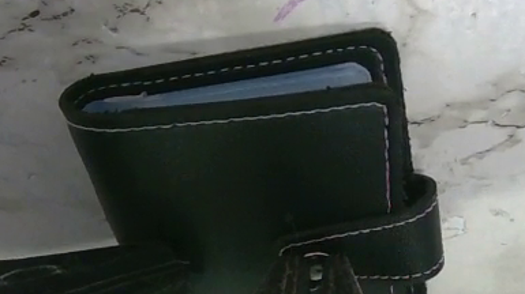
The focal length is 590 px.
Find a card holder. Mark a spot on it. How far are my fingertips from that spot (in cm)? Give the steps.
Where the fingertips would meet: at (315, 268), depth ≈ 14.9 cm
Card holder: at (246, 155), depth ≈ 13.4 cm
Forward = object depth - fingertip depth = 13.4 - 14.9 = -1.5 cm
Right of the fingertips ≈ -1.5 cm
Down from the fingertips ≈ -2.7 cm
Straight-line distance = sqrt(forward^2 + right^2 + down^2) = sqrt((-1.5)^2 + (-1.5)^2 + (-2.7)^2) = 3.4 cm
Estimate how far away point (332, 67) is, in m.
0.131
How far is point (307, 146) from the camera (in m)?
0.132
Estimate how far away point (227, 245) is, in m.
0.150
